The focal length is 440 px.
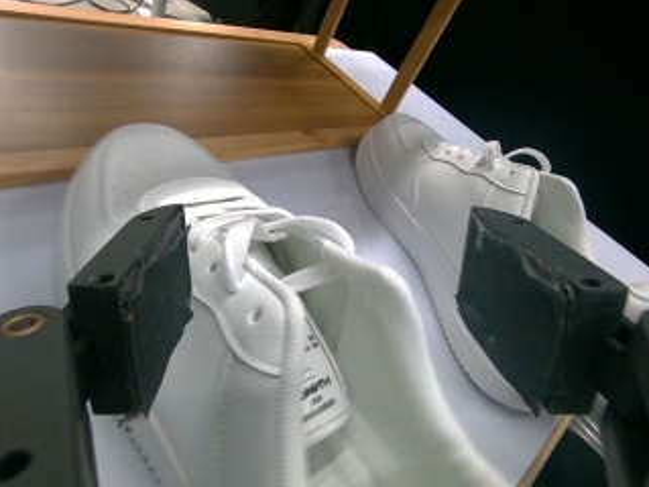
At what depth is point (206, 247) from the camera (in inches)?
6.60

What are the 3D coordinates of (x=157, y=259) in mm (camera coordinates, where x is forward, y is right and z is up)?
(86, -33, -3)

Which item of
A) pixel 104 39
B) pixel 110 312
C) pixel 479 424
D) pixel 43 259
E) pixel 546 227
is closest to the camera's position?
pixel 110 312

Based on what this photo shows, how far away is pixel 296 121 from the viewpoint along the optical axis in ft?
1.42

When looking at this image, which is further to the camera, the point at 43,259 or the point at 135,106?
the point at 135,106

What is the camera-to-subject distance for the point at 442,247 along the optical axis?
317 mm

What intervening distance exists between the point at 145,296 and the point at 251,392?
7.1cm

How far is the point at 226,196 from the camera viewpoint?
208 mm

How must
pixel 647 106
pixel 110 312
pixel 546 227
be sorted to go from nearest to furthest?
pixel 110 312
pixel 546 227
pixel 647 106

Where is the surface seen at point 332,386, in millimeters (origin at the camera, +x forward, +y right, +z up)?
(180, 3, -58)

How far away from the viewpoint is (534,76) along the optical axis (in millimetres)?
1143

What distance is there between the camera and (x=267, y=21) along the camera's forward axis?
1.96 metres

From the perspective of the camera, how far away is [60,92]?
1.024 feet

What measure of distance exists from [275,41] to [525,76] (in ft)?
2.77

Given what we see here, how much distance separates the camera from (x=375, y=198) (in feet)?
1.23

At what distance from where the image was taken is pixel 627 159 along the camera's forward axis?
3.457 feet

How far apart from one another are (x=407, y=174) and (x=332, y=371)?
0.21 meters

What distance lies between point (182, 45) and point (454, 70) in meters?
1.01

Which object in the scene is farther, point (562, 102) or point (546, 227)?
point (562, 102)

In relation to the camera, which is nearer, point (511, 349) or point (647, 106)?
point (511, 349)

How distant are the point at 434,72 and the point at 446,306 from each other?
1159mm

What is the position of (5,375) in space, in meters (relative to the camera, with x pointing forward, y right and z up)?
(0.057, -0.043, -0.018)

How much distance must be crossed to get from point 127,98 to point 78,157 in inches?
3.69
